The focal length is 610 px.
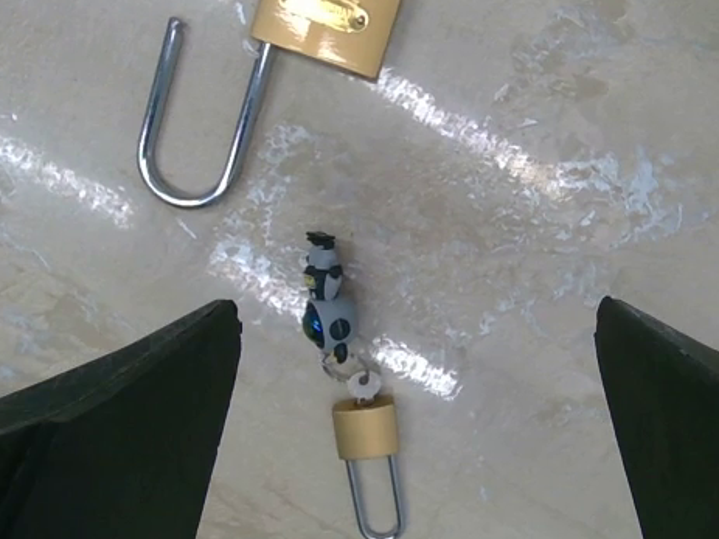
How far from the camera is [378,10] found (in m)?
0.250

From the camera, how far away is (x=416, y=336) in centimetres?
29.6

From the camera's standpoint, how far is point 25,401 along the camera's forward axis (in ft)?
0.296

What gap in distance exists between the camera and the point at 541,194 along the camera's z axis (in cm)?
27.9

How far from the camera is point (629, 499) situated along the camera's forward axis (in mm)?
312

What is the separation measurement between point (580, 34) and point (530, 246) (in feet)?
0.326

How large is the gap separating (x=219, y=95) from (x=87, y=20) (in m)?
0.064

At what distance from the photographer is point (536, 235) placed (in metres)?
0.283

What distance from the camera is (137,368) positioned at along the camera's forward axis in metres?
0.103

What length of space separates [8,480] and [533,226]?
24.7 centimetres

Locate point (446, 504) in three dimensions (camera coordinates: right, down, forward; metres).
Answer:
(0.045, 0.120, 0.315)

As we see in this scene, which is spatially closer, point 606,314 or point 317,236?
point 606,314

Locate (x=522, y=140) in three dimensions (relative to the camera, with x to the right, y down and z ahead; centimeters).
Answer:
(7.5, -6.0, 27.4)

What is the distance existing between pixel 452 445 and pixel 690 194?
0.555 feet

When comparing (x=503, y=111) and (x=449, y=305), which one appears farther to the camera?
(x=449, y=305)

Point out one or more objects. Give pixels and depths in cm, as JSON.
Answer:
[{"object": "large brass padlock", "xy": [329, 5], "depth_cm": 25.0}, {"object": "small brass padlock", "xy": [364, 432], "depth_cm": 29.4}, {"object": "grey figure keychain", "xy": [329, 308], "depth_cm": 26.9}]

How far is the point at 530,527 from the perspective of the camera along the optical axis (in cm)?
31.7

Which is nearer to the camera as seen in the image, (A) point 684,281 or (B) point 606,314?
(B) point 606,314
